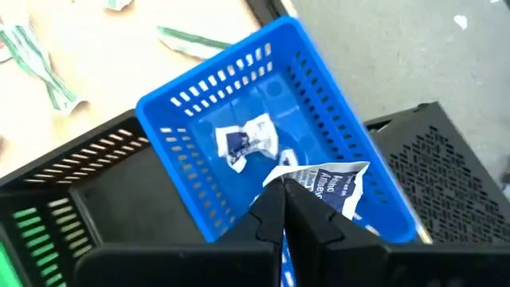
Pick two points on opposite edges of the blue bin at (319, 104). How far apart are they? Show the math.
Physical size ≈ 11.2 cm
Opposite edges: (193, 217), (358, 121)
Apparent size = sqrt((358 - 193)^2 + (217 - 121)^2) = 191 px
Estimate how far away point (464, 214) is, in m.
0.486
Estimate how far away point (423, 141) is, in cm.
48.8
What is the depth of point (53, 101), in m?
0.205
